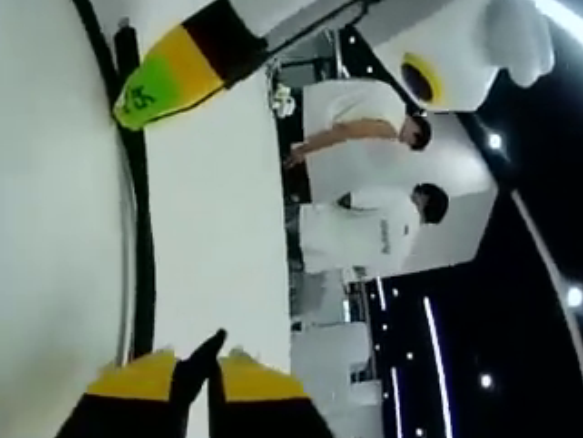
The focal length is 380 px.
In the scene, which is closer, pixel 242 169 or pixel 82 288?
pixel 82 288

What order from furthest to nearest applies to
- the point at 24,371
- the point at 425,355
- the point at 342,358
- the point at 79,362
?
the point at 425,355 > the point at 342,358 > the point at 79,362 > the point at 24,371

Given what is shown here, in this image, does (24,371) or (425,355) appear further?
(425,355)

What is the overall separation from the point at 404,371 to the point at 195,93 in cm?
600.9

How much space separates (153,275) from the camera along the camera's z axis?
160 mm

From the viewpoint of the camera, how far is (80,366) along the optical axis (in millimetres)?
103

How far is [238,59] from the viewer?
5.55 inches

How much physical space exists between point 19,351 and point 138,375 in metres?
0.033

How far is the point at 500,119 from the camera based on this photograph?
9.979 feet

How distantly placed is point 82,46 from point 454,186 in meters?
3.234

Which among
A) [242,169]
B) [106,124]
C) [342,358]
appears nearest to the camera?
[106,124]

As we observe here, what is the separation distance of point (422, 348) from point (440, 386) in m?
0.751

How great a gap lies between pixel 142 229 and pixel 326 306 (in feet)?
8.067

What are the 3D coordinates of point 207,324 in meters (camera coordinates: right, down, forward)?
(-0.055, 0.074, 0.254)

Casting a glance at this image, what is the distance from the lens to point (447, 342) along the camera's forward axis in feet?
14.849

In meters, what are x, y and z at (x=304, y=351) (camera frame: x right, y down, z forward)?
(0.113, 0.841, 2.351)

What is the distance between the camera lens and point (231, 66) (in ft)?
0.467

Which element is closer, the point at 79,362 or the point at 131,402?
the point at 131,402

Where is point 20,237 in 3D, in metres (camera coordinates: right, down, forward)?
(-0.070, 0.007, 0.083)

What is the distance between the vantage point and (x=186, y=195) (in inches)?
9.32

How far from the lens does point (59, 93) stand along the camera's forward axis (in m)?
0.104

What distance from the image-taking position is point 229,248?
351 millimetres

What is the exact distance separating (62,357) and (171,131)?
0.159 m
